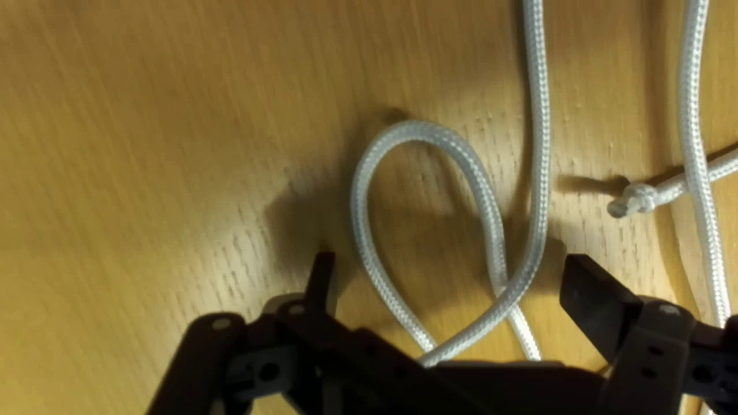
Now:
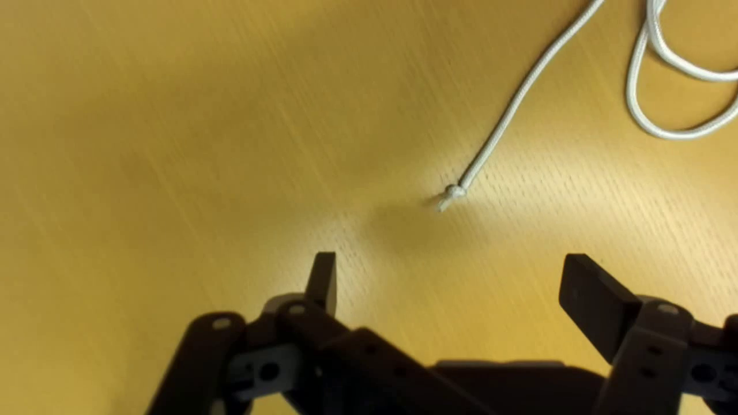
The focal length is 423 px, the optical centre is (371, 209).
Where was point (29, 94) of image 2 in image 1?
out of view
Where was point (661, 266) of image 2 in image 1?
out of view
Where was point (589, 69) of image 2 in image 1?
out of view
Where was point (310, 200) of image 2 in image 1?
hidden
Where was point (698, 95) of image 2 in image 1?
out of view
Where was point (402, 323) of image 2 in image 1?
out of view
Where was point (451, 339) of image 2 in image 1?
out of view
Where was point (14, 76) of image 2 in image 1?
out of view
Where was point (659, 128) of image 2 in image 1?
out of view
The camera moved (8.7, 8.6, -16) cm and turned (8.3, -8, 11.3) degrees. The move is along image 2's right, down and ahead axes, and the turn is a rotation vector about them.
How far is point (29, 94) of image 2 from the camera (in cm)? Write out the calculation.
In image 1: out of view, so can't triangulate
Depth ≈ 32.4 cm
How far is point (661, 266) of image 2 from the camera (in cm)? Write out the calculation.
In image 1: out of view, so can't triangulate
Depth ≈ 30.9 cm
